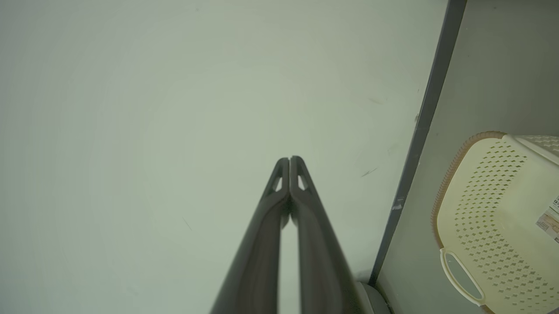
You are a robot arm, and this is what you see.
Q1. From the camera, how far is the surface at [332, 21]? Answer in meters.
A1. 0.445 m.

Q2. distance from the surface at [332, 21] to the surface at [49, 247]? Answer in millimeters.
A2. Somewhere around 1142 mm.

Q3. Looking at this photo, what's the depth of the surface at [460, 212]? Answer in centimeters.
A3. Roughly 44.7 cm.

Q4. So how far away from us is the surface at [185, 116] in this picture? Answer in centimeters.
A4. Close to 52.6 cm.

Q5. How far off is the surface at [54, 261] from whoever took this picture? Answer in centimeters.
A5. Approximately 76.2 cm.

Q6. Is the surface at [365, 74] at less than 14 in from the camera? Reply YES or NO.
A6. NO.

